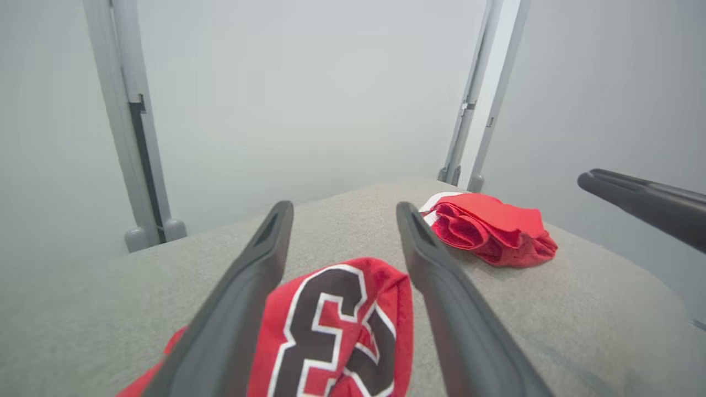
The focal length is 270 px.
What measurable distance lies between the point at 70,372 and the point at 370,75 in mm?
748

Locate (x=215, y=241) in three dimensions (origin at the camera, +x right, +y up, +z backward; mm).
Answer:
(-161, -57, -313)

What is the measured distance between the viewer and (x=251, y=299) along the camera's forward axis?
2.71 inches

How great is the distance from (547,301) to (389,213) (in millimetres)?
217

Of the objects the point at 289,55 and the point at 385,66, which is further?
the point at 385,66

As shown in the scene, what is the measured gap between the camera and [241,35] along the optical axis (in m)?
0.526

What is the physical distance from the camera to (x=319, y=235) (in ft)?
1.115

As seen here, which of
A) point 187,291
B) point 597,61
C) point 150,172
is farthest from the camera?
point 597,61

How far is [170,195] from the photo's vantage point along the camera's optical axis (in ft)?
1.847

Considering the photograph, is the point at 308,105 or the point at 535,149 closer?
the point at 308,105

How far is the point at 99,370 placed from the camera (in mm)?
171

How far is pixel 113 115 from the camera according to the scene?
451 millimetres

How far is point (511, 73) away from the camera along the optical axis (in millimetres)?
850

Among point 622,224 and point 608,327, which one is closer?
point 608,327

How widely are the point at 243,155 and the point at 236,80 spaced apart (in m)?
0.165

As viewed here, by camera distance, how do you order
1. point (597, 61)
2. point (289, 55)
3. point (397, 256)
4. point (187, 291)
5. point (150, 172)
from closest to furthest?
point (187, 291), point (397, 256), point (150, 172), point (289, 55), point (597, 61)

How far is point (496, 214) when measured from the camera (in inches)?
12.88

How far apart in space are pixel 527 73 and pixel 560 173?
31.9 centimetres

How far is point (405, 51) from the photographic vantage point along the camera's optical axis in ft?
2.495

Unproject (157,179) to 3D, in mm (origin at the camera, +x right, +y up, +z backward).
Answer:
(-394, 25, -535)

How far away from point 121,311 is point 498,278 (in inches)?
14.48

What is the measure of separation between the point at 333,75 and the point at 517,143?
62.6 centimetres

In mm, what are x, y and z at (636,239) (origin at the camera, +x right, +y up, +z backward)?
(746, -124, -682)
